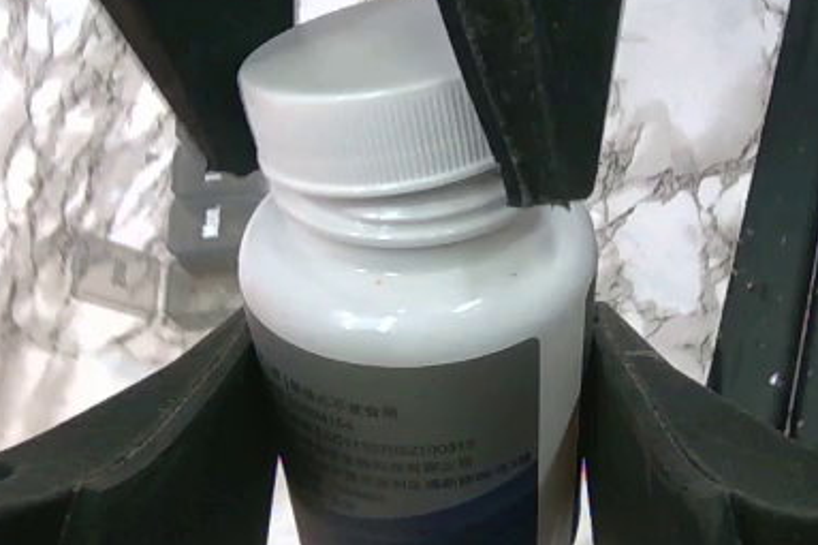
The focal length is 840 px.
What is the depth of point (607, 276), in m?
0.365
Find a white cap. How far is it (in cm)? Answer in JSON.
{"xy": [359, 105], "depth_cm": 9.1}
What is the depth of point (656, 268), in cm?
36.6
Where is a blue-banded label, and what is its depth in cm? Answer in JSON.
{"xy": [411, 462], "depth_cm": 10.8}
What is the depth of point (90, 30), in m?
0.441
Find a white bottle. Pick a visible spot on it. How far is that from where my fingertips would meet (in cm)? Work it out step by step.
Where the fingertips would meet: at (435, 323), depth ≈ 14.9 cm
White bottle: at (419, 304), depth ≈ 9.9 cm
Ahead = object depth - fingertip depth = 9.9 - 14.9 = -5.0 cm
Right of the fingertips ≈ 0.0 cm
Down from the fingertips ≈ -0.8 cm
Total distance = √(ahead² + right² + down²) = √((-5.0)² + 0.0² + (-0.8)²) = 5.1 cm
